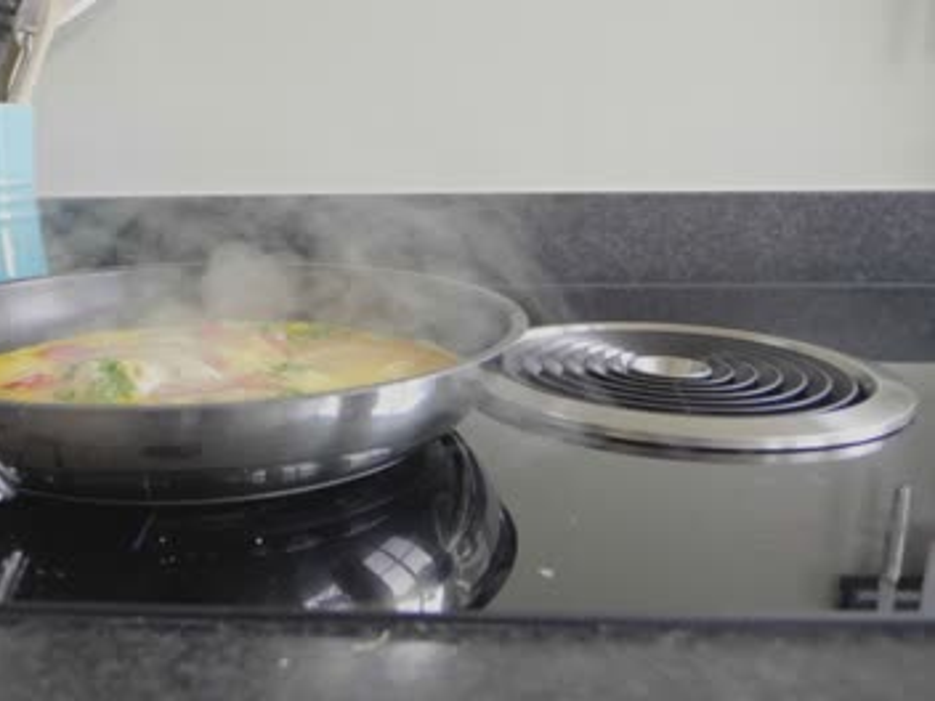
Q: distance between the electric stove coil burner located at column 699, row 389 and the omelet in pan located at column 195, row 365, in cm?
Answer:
24.2
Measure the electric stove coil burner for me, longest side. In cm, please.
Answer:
19.6
